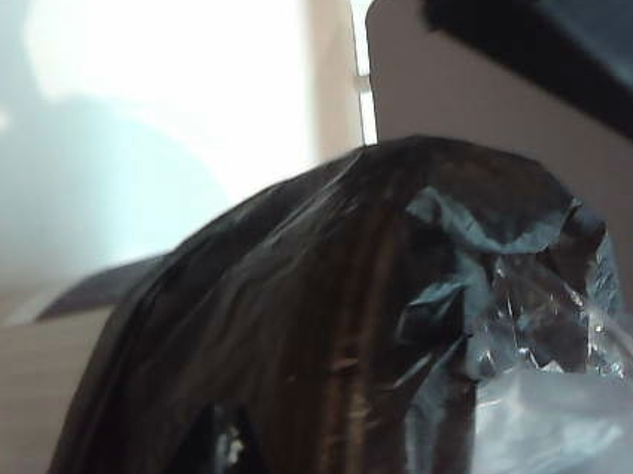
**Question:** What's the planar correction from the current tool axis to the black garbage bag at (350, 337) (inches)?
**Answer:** Right by 0.9 inches / down by 1.1 inches

